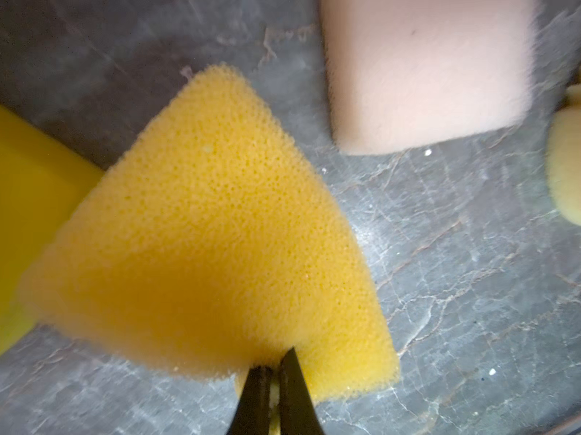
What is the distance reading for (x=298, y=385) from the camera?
0.236 feet

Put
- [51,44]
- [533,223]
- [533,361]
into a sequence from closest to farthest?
[51,44] → [533,223] → [533,361]

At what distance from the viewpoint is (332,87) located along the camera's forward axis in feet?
0.32

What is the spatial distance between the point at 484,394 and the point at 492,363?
0.075ft

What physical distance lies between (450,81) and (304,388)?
106 mm

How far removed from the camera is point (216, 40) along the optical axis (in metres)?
0.09

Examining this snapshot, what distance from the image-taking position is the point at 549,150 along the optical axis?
0.14 meters

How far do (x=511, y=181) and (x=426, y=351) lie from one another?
10.1 centimetres

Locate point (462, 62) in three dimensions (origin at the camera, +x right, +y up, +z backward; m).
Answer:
(0.059, 0.050, -0.089)

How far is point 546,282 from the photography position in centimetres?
16.4

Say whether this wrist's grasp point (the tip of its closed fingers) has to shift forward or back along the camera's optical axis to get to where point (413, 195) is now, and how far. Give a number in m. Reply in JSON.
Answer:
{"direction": "forward", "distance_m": 0.033}

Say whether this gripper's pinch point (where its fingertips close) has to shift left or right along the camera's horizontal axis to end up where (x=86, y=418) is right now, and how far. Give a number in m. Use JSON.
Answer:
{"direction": "left", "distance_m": 0.090}

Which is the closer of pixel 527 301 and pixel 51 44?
pixel 51 44

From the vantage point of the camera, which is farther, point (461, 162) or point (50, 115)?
point (461, 162)

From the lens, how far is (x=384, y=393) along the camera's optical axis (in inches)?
6.00

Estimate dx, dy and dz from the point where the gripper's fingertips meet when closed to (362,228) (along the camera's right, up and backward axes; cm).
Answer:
(4.2, 4.5, -3.0)

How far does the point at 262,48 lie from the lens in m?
0.10

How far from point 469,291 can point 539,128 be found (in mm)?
89

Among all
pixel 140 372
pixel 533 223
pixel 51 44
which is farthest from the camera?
pixel 533 223

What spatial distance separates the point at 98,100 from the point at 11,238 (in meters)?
0.05

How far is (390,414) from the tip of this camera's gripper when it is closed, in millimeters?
113

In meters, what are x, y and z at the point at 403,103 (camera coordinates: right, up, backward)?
(0.039, 0.037, -0.089)

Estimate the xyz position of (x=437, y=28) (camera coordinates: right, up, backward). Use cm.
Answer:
(4.8, 5.9, -8.5)

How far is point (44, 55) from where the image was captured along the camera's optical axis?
79mm

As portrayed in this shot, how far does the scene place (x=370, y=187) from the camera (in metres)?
0.12

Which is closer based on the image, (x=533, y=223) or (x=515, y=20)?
(x=515, y=20)

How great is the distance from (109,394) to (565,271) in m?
0.27
